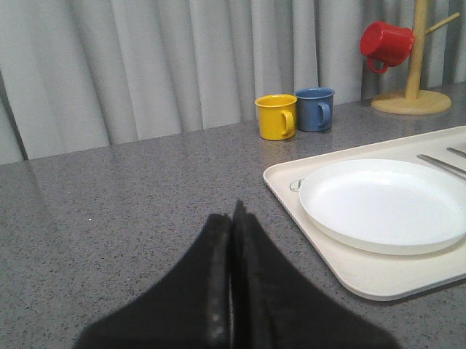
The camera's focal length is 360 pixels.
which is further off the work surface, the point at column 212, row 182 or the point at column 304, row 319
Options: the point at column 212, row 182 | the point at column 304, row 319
the point at column 304, row 319
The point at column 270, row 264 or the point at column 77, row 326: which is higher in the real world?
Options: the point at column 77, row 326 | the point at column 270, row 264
the point at column 270, row 264
